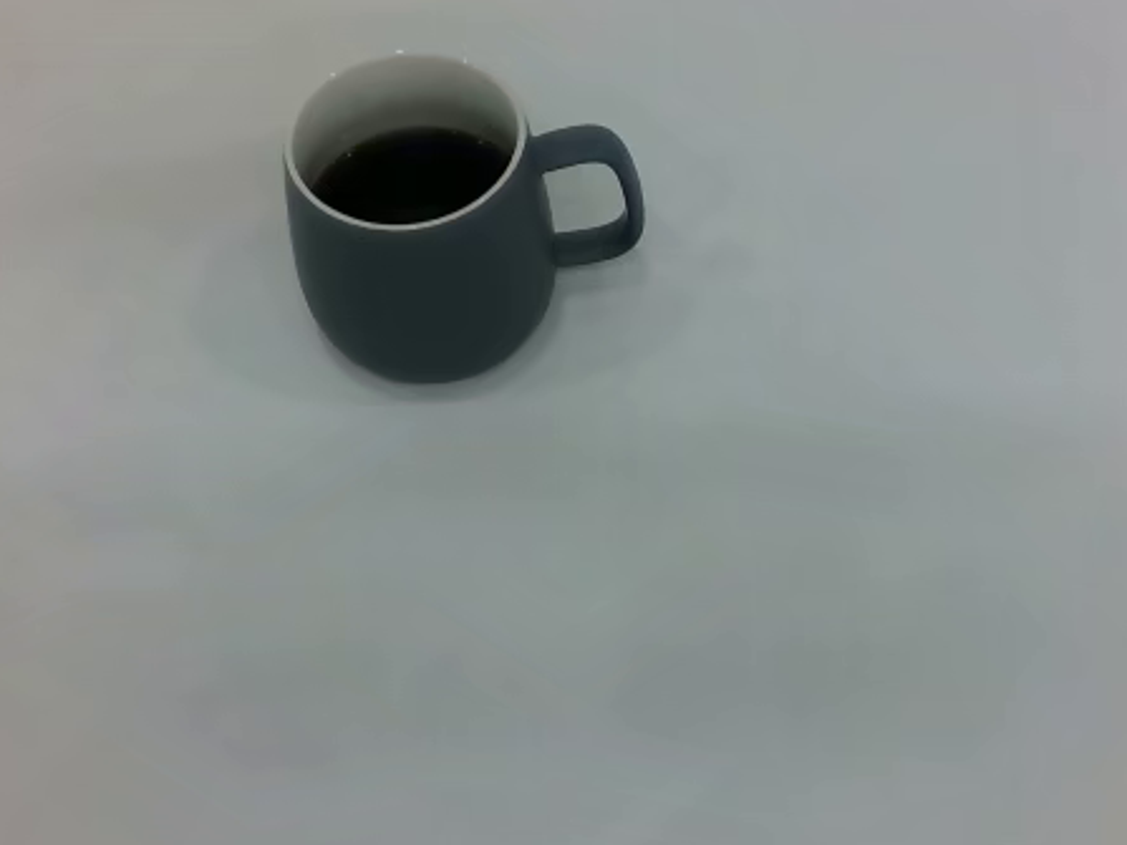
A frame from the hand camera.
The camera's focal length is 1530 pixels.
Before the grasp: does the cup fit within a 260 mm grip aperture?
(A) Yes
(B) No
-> A
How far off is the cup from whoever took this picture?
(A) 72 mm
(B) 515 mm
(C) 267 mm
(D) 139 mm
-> B
